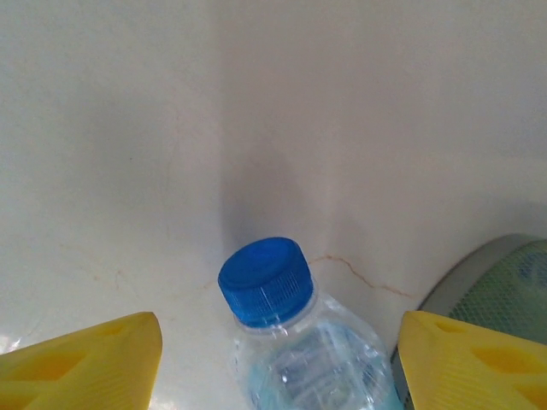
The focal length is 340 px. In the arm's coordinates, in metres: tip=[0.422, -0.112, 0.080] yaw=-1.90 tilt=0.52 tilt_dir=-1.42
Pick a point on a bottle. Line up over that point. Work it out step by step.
Bottle: pixel (306, 354)
Where the gripper would land: (255, 302)
Gap right in the image ≈ 0.019 m
Gap up in the image ≈ -0.025 m
Image right, in the arm's axes = (cos(yaw), sin(yaw)) = (cos(-1.90), sin(-1.90)) = (-0.323, -0.946)
Image up, in the arm's axes = (-sin(yaw), cos(yaw)) = (0.946, -0.323)
Move = gap right × image right + gap up × image up = 0.019 × (-0.323, -0.946) + (-0.025) × (0.946, -0.323) = (-0.030, -0.010) m
New position = tip + move = (0.422, -0.112) + (-0.030, -0.010) = (0.392, -0.122) m
Length of the move = √((-0.030)² + (-0.010)²) = 0.032 m
Lined up before the move (within 0.02 m)? 0.032 ≥ 0.02, so no
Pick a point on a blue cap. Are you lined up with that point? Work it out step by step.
Blue cap: pixel (265, 279)
Where the gripper would land: (255, 302)
Gap right in the image ≈ 0.004 m
Gap up in the image ≈ 0.007 m
Image right, in the arm's axes = (cos(yaw), sin(yaw)) = (cos(-1.90), sin(-1.90)) = (-0.323, -0.946)
Image up, in the arm's axes = (-sin(yaw), cos(yaw)) = (0.946, -0.323)
Move = gap right × image right + gap up × image up = 0.004 × (-0.323, -0.946) + 0.007 × (0.946, -0.323) = (0.005, -0.006) m
New position = tip + move = (0.422, -0.112) + (0.005, -0.006) = (0.427, -0.118) m
Length of the move = √(0.005² + (-0.006)²) = 0.008 m
Lined up (within 0.02 m)? 0.008 < 0.02, so yes
